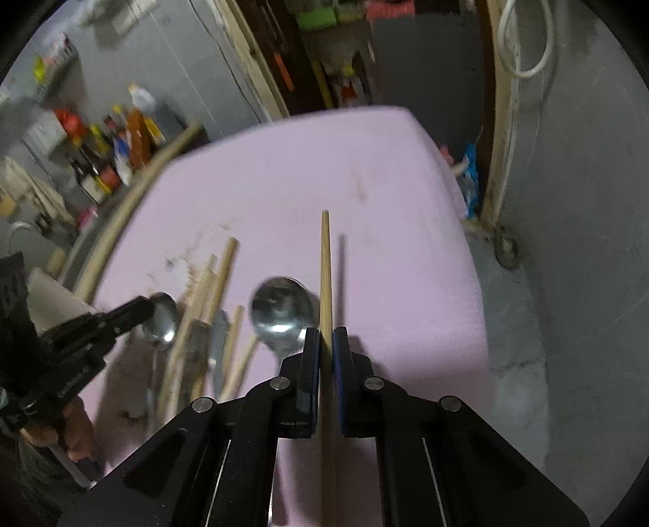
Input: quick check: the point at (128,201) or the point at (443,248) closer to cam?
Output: The point at (443,248) is closest.
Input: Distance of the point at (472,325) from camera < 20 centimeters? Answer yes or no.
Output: yes
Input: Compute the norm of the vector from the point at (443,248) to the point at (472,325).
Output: About 5.7 centimeters.
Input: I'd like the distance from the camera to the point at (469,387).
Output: The camera is 10.4 centimeters from the point at (469,387).
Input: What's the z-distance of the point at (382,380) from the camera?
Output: Maybe 7.9 centimeters.
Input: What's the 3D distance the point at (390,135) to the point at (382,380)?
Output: Estimated: 26.5 centimeters.
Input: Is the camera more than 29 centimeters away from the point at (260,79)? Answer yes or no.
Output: yes
